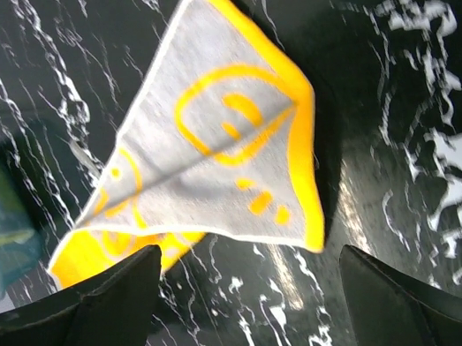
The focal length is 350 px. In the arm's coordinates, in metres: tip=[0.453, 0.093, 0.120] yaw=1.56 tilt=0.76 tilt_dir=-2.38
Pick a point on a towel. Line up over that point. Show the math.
Towel: pixel (211, 156)
Where the gripper would land: (339, 190)
Offset right in the picture ≈ -0.100 m
Offset up in the picture ≈ 0.015 m
Picture right, in the arm's axes = (cos(yaw), sin(yaw)) = (cos(1.56), sin(1.56)) = (0.011, 1.000)
Picture up, in the arm's axes = (-sin(yaw), cos(yaw)) = (-1.000, 0.011)
Move = offset right · picture right + offset up · picture up = -0.100 · (0.011, 1.000) + 0.015 · (-1.000, 0.011) = (-0.016, -0.100) m
Target = tip + move = (0.453, 0.093) + (-0.016, -0.100) = (0.437, -0.007) m
Length of the move = √((-0.016)² + (-0.100)²) = 0.101 m
Lined up before moving (within 0.02 m)? 0.101 ≥ 0.02, so no
